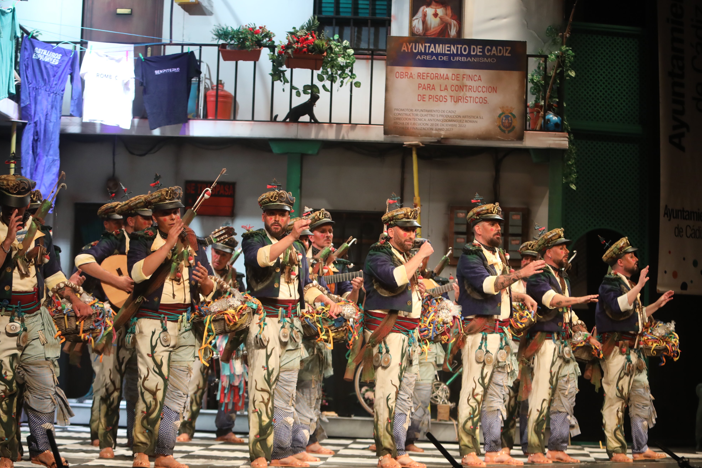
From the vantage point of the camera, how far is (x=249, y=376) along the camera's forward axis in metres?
6.68

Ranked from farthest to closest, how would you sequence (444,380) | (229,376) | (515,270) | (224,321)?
1. (444,380)
2. (229,376)
3. (515,270)
4. (224,321)

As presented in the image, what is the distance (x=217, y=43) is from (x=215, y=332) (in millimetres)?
6322

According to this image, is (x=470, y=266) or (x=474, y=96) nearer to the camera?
(x=470, y=266)

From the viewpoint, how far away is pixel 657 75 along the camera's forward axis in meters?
11.8

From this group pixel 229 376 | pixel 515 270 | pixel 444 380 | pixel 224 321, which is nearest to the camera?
pixel 224 321

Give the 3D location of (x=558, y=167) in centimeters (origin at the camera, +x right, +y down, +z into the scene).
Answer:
(268, -86, 1154)

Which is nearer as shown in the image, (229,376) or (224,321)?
(224,321)

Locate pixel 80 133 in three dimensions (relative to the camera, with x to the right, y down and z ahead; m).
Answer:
(-3.46, -1.28, 11.45)

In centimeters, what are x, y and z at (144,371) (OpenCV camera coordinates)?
(-145, 96, 625)

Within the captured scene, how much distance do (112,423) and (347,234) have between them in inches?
207

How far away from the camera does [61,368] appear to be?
447 inches

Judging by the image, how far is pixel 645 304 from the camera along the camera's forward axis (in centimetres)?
1137

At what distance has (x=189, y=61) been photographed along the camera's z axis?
11.0m

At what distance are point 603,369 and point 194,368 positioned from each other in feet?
13.1

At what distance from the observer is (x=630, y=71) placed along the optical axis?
11817 mm

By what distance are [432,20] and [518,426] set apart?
544 cm

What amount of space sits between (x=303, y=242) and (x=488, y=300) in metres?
1.64

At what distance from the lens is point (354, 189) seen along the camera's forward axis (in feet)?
39.3

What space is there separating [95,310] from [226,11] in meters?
6.21

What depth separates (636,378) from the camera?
8.72 m

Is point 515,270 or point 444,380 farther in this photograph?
point 444,380

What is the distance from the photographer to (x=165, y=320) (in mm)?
6345
